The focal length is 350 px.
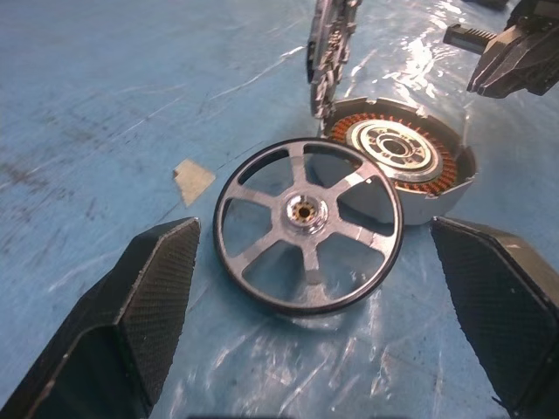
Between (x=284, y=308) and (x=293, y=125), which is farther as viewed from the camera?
(x=293, y=125)

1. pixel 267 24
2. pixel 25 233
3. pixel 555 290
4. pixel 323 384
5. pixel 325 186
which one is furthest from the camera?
pixel 267 24

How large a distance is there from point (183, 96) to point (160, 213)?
0.114 m

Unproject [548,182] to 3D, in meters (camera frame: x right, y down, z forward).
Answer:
(0.207, -0.022, 0.261)

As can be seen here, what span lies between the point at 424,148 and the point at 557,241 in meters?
0.107

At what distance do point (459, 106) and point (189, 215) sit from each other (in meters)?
0.278

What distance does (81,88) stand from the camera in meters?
0.240

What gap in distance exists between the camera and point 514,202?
0.777ft

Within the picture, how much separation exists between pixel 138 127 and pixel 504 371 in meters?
0.221

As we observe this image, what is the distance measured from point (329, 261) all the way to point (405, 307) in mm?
42

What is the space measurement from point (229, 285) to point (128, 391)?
90mm

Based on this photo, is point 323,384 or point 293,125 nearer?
point 323,384

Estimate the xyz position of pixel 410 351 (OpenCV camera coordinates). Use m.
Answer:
(0.057, 0.062, 0.150)

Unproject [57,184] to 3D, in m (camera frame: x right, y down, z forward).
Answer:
(-0.118, -0.014, 0.180)

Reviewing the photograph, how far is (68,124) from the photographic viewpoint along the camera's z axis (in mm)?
213

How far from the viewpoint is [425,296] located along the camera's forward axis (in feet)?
0.559

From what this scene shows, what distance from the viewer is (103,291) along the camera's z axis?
2.56 inches

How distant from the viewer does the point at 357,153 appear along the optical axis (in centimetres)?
16.6

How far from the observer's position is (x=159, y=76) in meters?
0.267

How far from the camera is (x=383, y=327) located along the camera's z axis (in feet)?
0.509

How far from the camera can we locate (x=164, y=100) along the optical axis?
0.245m

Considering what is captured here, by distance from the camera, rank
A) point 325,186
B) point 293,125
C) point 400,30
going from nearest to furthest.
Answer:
point 325,186
point 293,125
point 400,30

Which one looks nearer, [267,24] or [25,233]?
[25,233]
